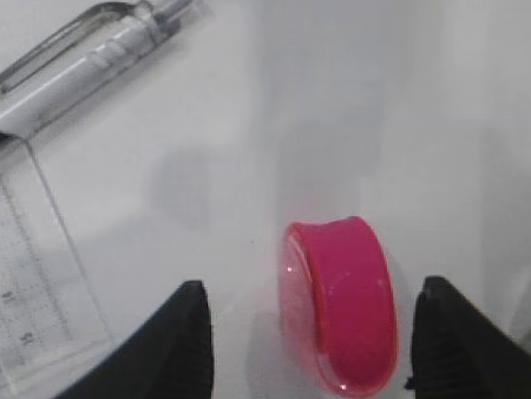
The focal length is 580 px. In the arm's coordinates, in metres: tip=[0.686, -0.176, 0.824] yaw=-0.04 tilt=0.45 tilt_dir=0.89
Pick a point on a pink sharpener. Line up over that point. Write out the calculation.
Pink sharpener: pixel (335, 290)
Going straight down, the gripper lands at: (305, 290)
Offset right in the image ≈ 0.005 m
Offset up in the image ≈ 0.000 m
Image right, in the arm's axes = (cos(yaw), sin(yaw)) = (cos(-0.04), sin(-0.04)) = (0.999, -0.040)
Image up, in the arm's axes = (-sin(yaw), cos(yaw)) = (0.040, 0.999)
Move = offset right × image right + offset up × image up = 0.005 × (0.999, -0.040) + 0.000 × (0.040, 0.999) = (0.005, 0.000) m
Goal = tip + move = (0.686, -0.176) + (0.005, 0.000) = (0.691, -0.176) m
Length of the move = √(0.005² + 0.000²) = 0.005 m
Lined up to begin with (within 0.02 m)? 0.005 < 0.02, so yes
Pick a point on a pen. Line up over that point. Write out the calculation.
Pen: pixel (116, 33)
Going straight down, the gripper lands at: (305, 290)
Offset right in the image ≈ -0.038 m
Offset up in the image ≈ 0.057 m
Image right, in the arm's axes = (cos(yaw), sin(yaw)) = (cos(-0.04), sin(-0.04)) = (0.999, -0.040)
Image up, in the arm's axes = (-sin(yaw), cos(yaw)) = (0.040, 0.999)
Move = offset right × image right + offset up × image up = -0.038 × (0.999, -0.040) + 0.057 × (0.040, 0.999) = (-0.036, 0.058) m
Goal = tip + move = (0.686, -0.176) + (-0.036, 0.058) = (0.650, -0.118) m
Length of the move = √((-0.036)² + 0.058²) = 0.068 m
Lined up to begin with (within 0.02 m)? 0.068 ≥ 0.02, so no
